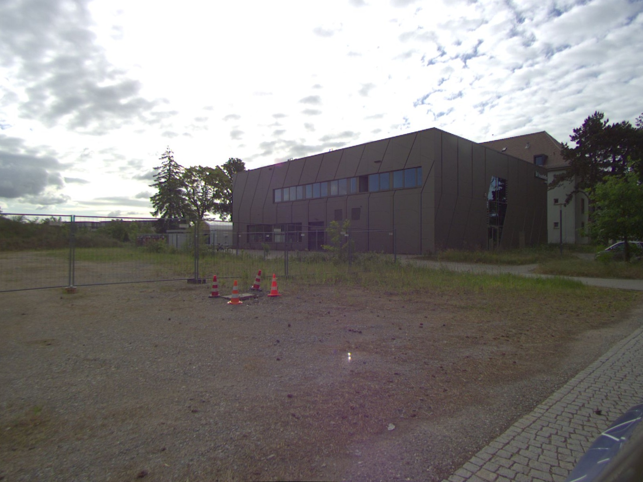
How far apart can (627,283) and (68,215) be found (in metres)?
18.2

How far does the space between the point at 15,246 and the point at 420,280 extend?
181ft

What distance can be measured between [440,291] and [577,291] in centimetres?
405

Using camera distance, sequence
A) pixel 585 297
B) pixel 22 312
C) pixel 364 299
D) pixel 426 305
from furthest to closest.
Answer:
pixel 585 297, pixel 364 299, pixel 426 305, pixel 22 312

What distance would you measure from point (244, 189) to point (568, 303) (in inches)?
1768

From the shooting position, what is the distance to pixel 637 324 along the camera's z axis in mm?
7675

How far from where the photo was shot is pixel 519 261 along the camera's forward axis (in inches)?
949

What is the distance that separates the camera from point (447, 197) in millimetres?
33789

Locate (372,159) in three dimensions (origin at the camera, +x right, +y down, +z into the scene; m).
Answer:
(4.60, -7.16, 36.76)

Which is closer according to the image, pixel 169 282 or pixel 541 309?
pixel 541 309

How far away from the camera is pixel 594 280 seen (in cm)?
1577

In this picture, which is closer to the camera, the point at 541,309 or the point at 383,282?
the point at 541,309

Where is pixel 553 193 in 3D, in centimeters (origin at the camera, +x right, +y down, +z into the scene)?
(3460, -686, 6231)

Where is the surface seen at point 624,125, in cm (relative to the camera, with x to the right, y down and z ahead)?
(3821, -1402, 5316)

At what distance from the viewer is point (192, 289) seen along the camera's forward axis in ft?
34.9

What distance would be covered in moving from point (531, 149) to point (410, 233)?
45796mm

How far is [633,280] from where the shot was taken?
1570 cm

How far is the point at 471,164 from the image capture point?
36.7m

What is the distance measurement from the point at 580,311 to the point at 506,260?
16667 millimetres

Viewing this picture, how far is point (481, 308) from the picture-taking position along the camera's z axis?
29.7ft

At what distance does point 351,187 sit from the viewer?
129 ft

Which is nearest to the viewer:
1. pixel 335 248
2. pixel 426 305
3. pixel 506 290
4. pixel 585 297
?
pixel 426 305

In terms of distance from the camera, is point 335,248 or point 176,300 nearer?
point 176,300
